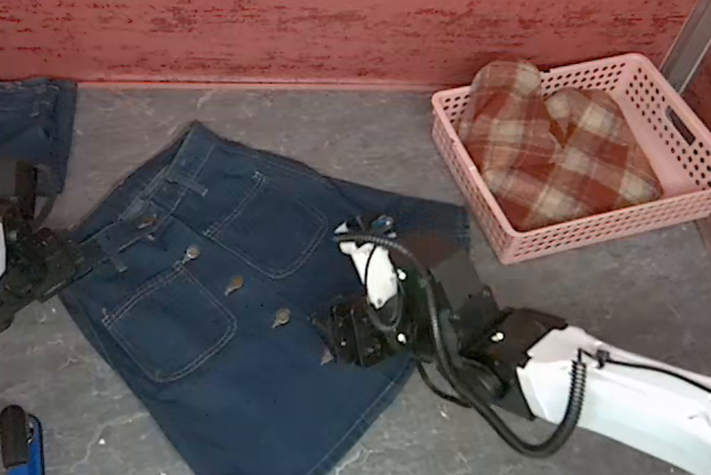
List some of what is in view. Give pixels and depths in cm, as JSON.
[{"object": "red cloth in basket", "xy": [523, 142], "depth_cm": 107.0}]
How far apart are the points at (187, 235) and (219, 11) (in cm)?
33.4
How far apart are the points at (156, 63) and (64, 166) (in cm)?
22.8
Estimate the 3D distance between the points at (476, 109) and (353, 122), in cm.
18.4
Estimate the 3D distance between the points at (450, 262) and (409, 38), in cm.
60.2
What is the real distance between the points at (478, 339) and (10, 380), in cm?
55.1
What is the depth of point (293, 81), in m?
1.27
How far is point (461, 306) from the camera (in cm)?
68.0
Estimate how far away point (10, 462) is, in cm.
82.5
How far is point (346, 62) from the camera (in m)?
1.24
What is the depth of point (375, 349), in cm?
78.9
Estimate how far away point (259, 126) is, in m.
1.19
